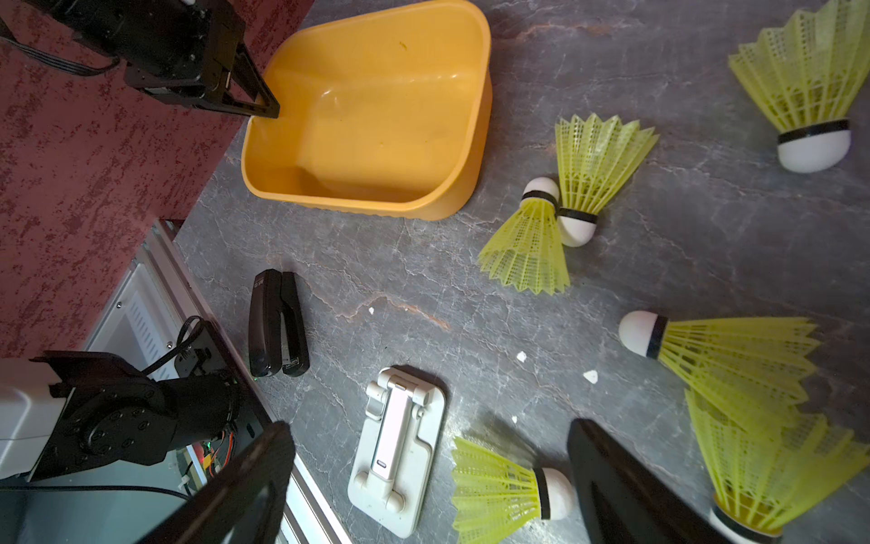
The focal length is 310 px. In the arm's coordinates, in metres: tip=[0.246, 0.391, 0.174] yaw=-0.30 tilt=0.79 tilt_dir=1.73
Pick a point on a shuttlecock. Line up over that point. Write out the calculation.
Shuttlecock: pixel (602, 152)
Going straight down, the gripper lands at: (515, 383)
Offset right in the picture ≈ 0.072 m
Offset up in the picture ≈ 0.148 m
Picture right, in the arm's axes = (cos(yaw), sin(yaw)) = (cos(-0.30), sin(-0.30)) = (0.955, -0.296)
Picture up, in the arm's axes = (-sin(yaw), cos(yaw)) = (0.296, 0.955)
Move = offset right × picture right + offset up × picture up = 0.072 × (0.955, -0.296) + 0.148 × (0.296, 0.955) = (0.113, 0.120) m
Goal = tip + move = (0.246, 0.391) + (0.113, 0.120) = (0.359, 0.511) m
Distance to move = √(0.113² + 0.120²) = 0.165 m
Lined up before the move (within 0.02 m)? 0.165 ≥ 0.02, so no
